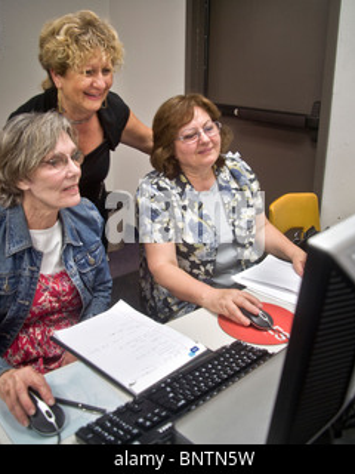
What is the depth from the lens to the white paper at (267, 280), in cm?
157.0
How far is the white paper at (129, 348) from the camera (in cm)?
116.5
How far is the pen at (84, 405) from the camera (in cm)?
99.1
